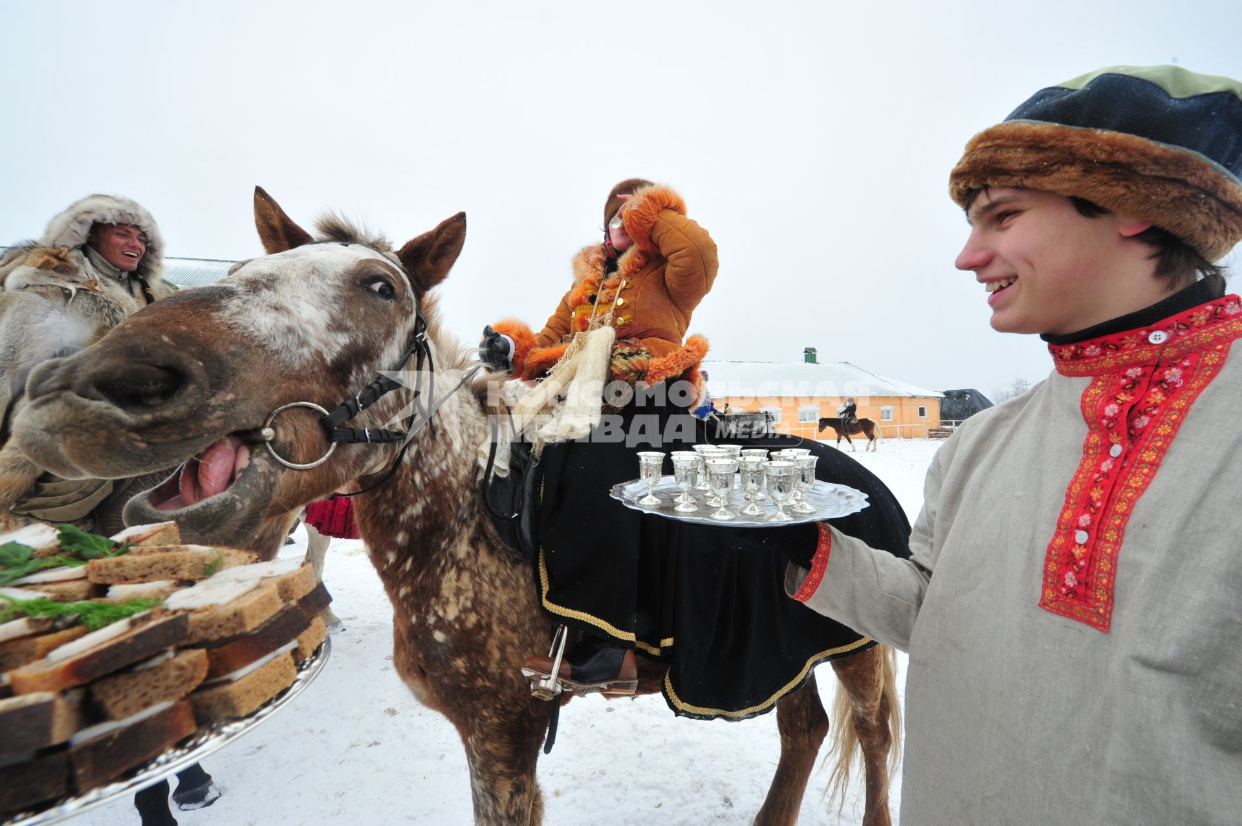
From the camera's point of view, which is nearer: the black boot at <590, 667> or the spot at <1146, 198>?
[A] the spot at <1146, 198>
[B] the black boot at <590, 667>
A
What depth does the camera see the stirrup at <554, 677> at?
[A] 204.7 centimetres
[B] 358.9 centimetres
[C] 116.7 centimetres
C
What's the z-distance of the spot at <125, 691> from the camera?
[A] 65.6 centimetres
[B] 139.5 centimetres
[C] 30.9 centimetres
A
The spot at <489, 599> is further than the spot at <201, 361> by how much?
[A] 33.2 centimetres
[B] 152.8 centimetres
[C] 71.2 centimetres
A
Straight-line distance, the stirrup at <554, 677> to the black boot at <590, 667>?
[A] 15.9 centimetres
[B] 9.0 centimetres
[C] 28.1 centimetres
B
how far is the spot at <125, 691> from the spot at <1146, 198> in real life
[A] 129.7 centimetres
[B] 28.4 centimetres
[C] 60.7 centimetres
A
